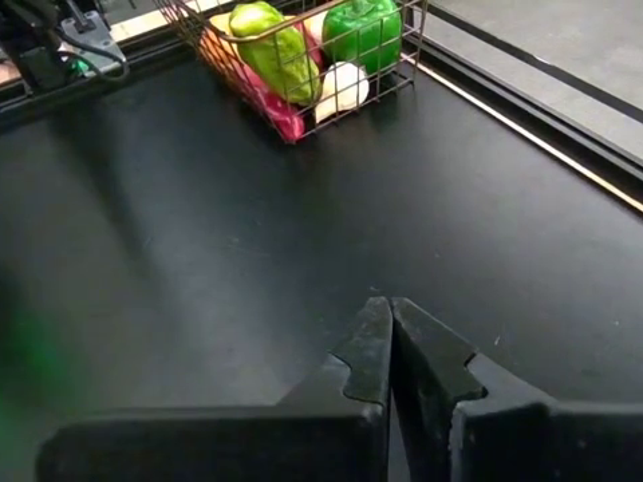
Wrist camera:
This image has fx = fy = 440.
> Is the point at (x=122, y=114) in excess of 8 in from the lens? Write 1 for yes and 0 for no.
1
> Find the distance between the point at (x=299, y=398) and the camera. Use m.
About 0.060 m
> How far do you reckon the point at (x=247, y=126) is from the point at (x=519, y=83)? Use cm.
About 173.8 cm
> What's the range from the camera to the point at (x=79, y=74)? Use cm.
About 54.6 cm
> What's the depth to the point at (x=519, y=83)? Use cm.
About 181.5 cm
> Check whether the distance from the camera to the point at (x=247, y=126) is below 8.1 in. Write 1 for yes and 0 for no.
0
